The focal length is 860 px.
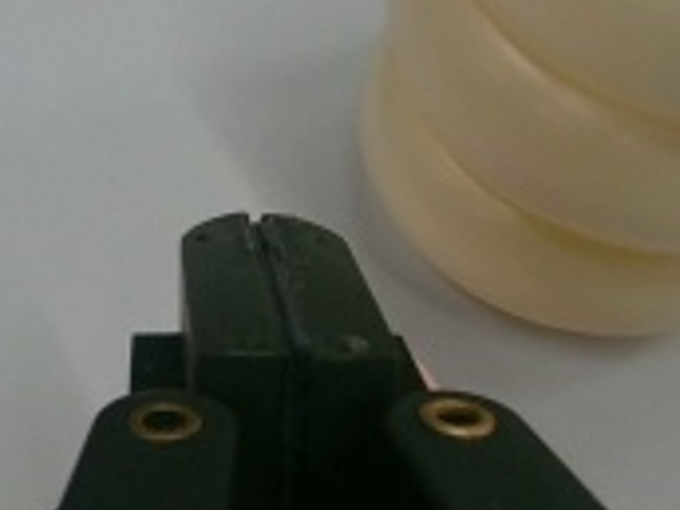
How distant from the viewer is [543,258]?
178mm

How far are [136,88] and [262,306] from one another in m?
0.143

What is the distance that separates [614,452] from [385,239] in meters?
0.068

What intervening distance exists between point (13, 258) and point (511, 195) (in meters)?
0.108

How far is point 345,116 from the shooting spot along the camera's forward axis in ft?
0.740

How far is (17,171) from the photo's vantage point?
0.656 feet

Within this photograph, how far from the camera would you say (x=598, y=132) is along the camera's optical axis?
150mm

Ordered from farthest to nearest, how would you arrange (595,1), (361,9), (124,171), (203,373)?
(361,9)
(124,171)
(595,1)
(203,373)

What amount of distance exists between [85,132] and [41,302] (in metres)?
0.049

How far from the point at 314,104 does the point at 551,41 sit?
0.095 meters

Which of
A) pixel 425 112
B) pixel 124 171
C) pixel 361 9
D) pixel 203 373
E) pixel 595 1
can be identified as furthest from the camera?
pixel 361 9

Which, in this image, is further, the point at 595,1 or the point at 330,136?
the point at 330,136

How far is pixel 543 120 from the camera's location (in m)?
0.152

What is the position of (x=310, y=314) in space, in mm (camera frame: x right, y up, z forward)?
(-3, -6, 90)

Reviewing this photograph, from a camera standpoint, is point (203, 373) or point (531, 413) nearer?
point (203, 373)

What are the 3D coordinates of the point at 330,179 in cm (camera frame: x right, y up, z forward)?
(-0.3, 1.8, 21.4)

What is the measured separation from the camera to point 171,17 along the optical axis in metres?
0.234

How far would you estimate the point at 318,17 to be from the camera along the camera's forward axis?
243mm

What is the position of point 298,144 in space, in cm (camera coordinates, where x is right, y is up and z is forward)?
(-1.1, 2.7, 21.8)

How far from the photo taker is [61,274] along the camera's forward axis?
18.7cm

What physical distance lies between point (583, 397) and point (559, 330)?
0.053 feet

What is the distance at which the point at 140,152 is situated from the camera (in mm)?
209

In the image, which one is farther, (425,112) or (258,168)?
(258,168)
